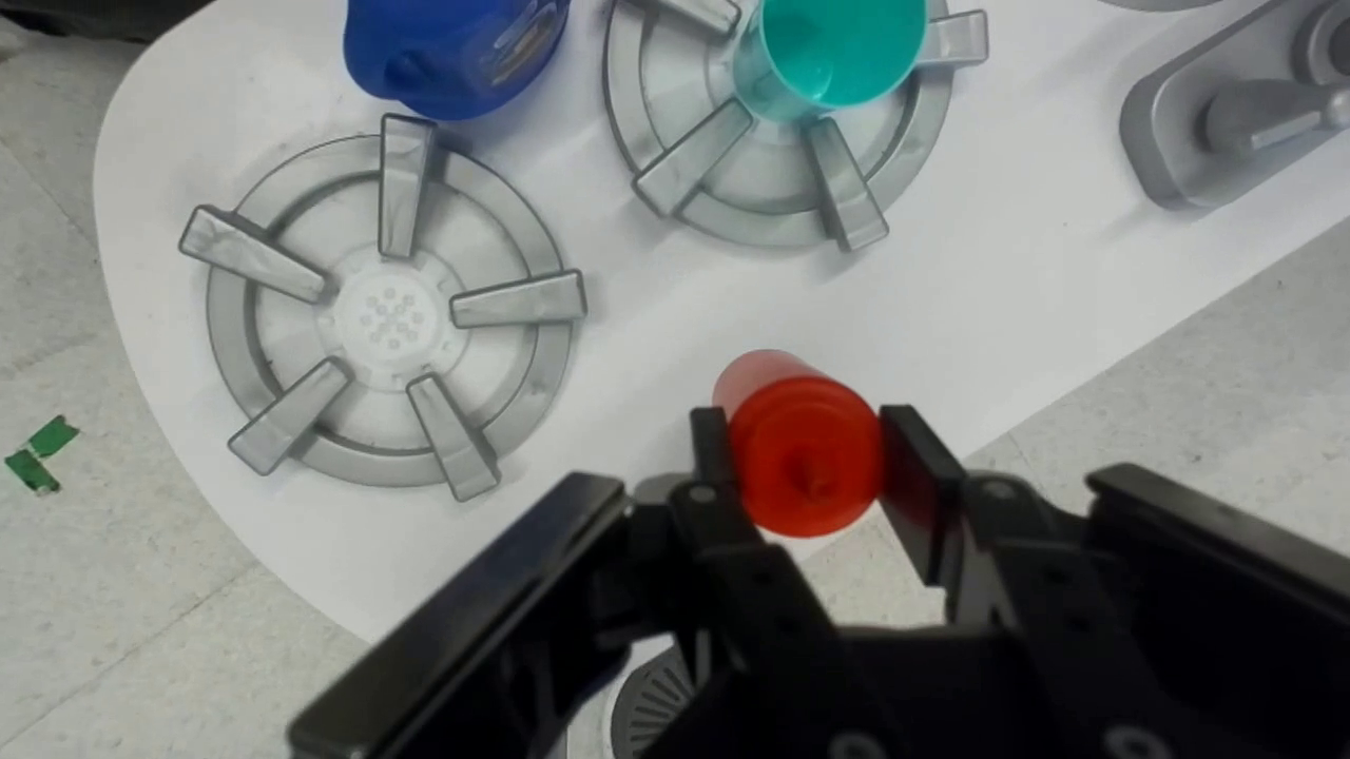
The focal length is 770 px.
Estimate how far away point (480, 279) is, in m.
0.292
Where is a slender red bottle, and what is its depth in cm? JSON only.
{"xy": [804, 423], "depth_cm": 16.4}
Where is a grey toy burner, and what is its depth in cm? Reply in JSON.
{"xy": [396, 298], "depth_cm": 28.5}
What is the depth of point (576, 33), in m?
0.284
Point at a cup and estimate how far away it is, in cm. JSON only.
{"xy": [827, 51], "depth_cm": 26.2}
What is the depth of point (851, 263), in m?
0.307
